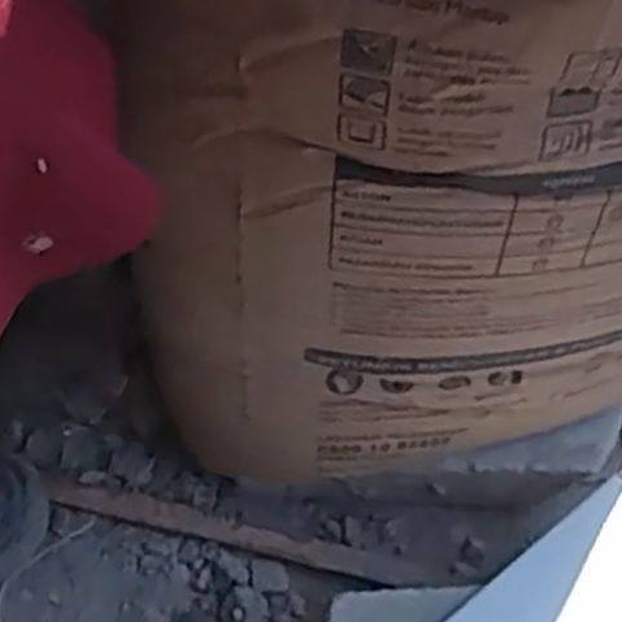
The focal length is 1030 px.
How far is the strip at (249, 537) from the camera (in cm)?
66.0
